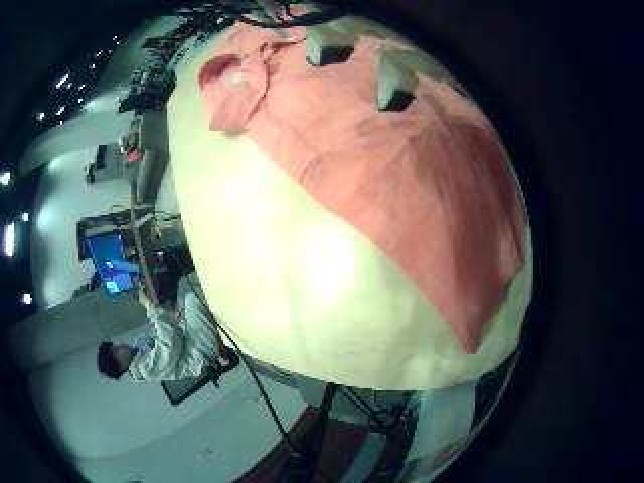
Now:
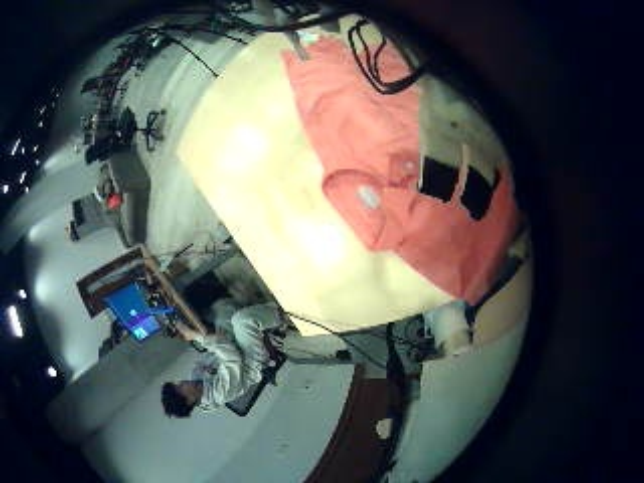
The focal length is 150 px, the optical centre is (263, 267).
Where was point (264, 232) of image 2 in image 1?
[193, 180]
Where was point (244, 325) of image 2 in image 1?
[199, 309]
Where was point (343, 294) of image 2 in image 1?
[267, 302]
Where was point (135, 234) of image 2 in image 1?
[146, 194]
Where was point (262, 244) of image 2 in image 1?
[190, 198]
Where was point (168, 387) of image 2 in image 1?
[106, 345]
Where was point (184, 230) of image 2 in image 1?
hidden
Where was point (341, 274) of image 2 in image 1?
[266, 261]
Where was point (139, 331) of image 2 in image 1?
[112, 284]
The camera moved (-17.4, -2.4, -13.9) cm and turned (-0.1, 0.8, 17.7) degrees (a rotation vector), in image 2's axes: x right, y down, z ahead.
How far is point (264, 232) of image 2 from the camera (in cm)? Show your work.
Match in image 1: (193, 180)
Lens distortion: too large to triangulate
Estimated depth ≈ 36.9 cm
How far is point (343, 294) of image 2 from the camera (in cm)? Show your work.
Match in image 1: (267, 302)
Lens distortion: too large to triangulate
Estimated depth ≈ 32.9 cm
